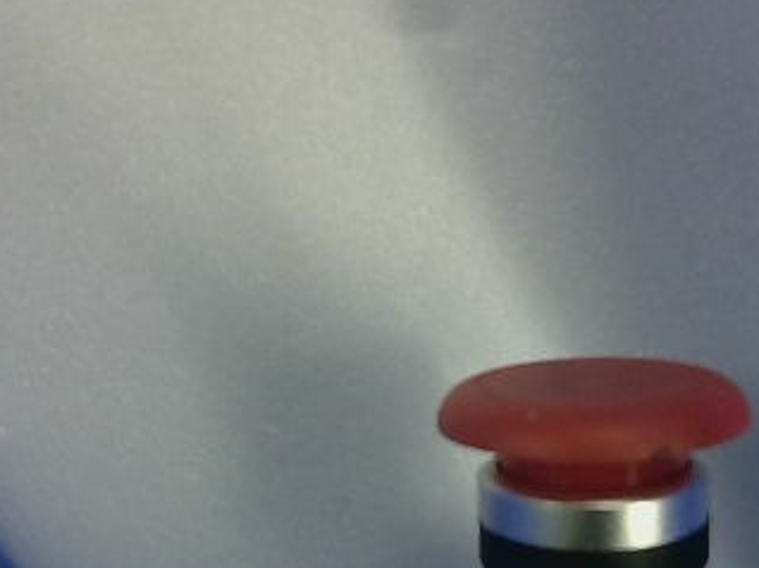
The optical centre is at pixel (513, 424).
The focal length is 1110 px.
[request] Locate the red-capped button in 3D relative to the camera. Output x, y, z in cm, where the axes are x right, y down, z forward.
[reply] (0.8, 0.0, 13.8)
